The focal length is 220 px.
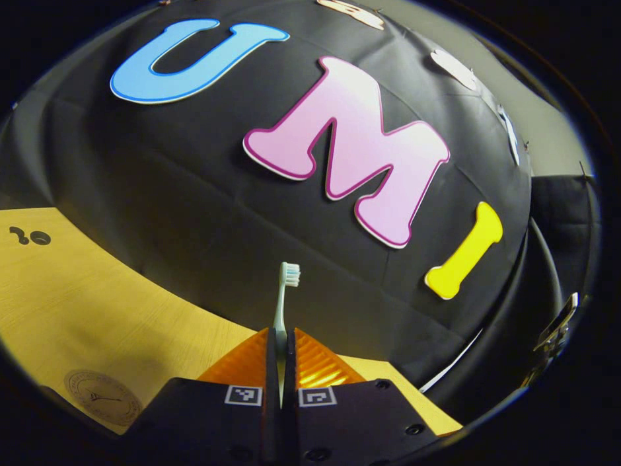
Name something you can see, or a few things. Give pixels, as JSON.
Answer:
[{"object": "pale green toothbrush", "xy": [279, 311]}, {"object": "coaster", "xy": [103, 396]}]

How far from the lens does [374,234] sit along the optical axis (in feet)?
1.260

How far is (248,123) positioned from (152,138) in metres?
0.167

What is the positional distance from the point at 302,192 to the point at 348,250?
14.5 cm

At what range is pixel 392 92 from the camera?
0.321m

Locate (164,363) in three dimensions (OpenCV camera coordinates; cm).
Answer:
(-18.9, 20.2, 18.2)

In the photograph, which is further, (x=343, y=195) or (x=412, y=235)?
(x=412, y=235)

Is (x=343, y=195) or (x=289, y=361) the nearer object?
(x=289, y=361)

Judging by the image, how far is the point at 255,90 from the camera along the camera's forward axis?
0.262 metres

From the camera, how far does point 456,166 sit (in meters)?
0.404

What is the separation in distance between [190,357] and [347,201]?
1.256 ft

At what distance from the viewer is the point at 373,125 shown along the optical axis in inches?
12.89

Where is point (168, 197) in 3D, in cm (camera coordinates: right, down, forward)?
(-22.9, -6.9, 28.4)

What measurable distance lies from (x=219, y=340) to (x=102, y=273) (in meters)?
0.269

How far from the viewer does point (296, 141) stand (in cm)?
30.3

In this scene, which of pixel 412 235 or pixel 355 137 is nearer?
pixel 355 137

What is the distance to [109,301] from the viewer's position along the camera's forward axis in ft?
0.665

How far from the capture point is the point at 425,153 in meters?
0.371
